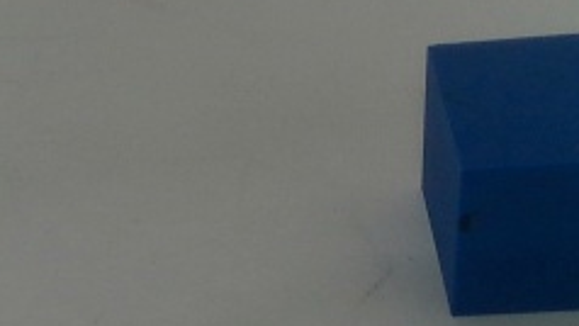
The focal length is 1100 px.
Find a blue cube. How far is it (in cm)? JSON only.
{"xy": [553, 161], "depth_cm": 25.1}
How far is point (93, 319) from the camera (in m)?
0.296
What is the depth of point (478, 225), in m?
0.263
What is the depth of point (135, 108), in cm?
36.8
